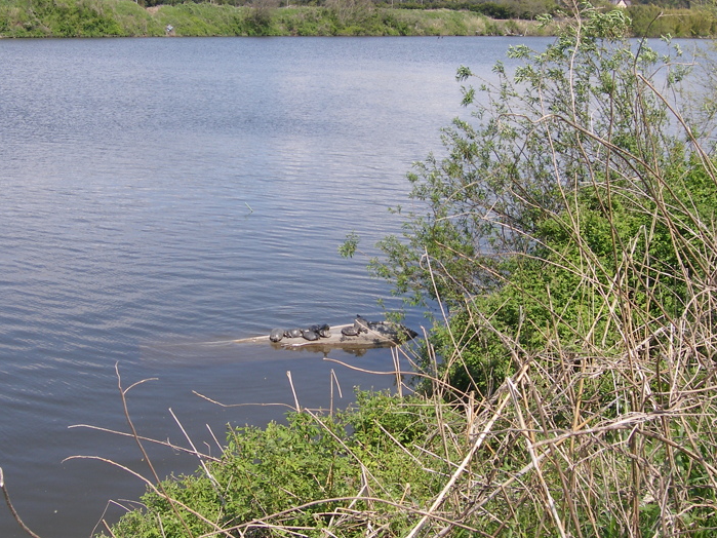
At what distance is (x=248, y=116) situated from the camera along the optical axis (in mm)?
34603

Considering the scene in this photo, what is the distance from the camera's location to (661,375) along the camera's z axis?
4006 mm

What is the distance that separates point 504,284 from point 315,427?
369 centimetres

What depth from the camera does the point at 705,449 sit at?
161 inches

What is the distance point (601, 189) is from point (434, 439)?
15.7ft

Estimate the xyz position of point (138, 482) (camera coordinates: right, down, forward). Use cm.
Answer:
(-254, 246, 929)

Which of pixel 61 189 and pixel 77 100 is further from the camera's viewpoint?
pixel 77 100

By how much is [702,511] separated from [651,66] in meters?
10.8

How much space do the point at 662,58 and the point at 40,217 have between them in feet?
44.9

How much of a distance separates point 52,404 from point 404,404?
7.31 metres

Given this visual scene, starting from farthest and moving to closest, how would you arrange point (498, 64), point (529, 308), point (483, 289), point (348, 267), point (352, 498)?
point (348, 267), point (498, 64), point (483, 289), point (529, 308), point (352, 498)

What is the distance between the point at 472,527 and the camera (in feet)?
11.6

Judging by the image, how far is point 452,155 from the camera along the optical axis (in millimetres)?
12958

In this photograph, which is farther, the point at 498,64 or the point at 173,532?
the point at 498,64

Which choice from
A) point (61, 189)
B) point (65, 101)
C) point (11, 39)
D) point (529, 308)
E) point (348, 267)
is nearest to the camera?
point (529, 308)

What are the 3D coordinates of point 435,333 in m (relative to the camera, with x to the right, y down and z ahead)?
(0.84, 0.71, 9.08)

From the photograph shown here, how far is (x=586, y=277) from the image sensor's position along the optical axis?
12.1ft

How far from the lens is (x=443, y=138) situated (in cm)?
1288

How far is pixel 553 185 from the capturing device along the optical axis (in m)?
11.9

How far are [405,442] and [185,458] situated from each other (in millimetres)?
3260

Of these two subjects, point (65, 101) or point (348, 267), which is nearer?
point (348, 267)

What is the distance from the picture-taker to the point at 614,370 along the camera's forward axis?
352 centimetres

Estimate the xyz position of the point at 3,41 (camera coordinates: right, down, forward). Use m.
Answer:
(-32.64, -20.93, 72.71)
